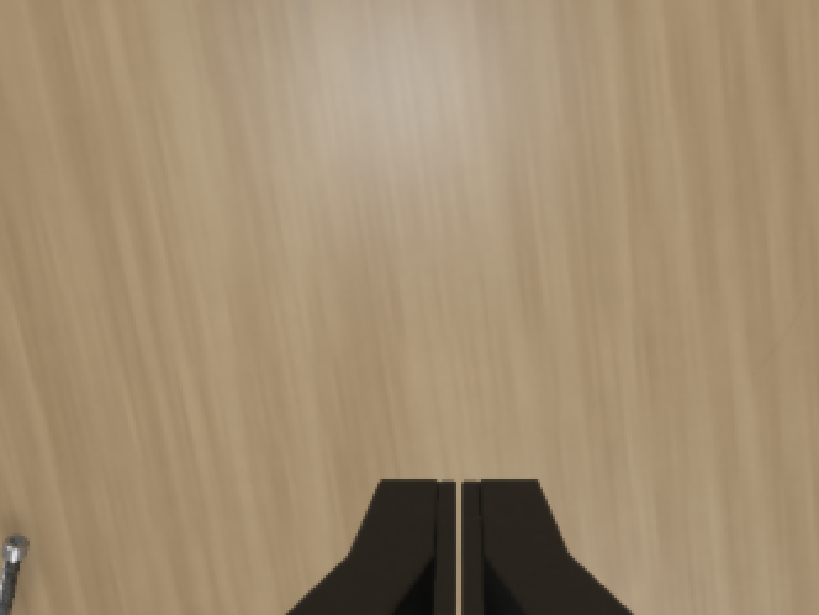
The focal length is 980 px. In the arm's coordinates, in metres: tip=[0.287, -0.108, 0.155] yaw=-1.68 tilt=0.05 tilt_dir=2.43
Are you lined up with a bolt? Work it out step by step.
Bolt: at (11, 571)
Spot straight below the gripper: (468, 362)
Error right in the image ≈ -0.088 m
Error up in the image ≈ -0.042 m
Image right, in the arm's axes = (cos(yaw), sin(yaw)) = (cos(-1.68), sin(-1.68)) = (-0.109, -0.994)
Image up, in the arm's axes = (-sin(yaw), cos(yaw)) = (0.994, -0.109)
Move = error right * image right + error up * image up = -0.088 * (-0.109, -0.994) + (-0.042) * (0.994, -0.109) = (-0.032, 0.092) m
Target = tip + move = (0.287, -0.108) + (-0.032, 0.092) = (0.255, -0.016) m
Length of the move = sqrt((-0.032)^2 + 0.092^2) = 0.097 m
Lined up (within 0.02 m)? 0.097 >= 0.02, so no
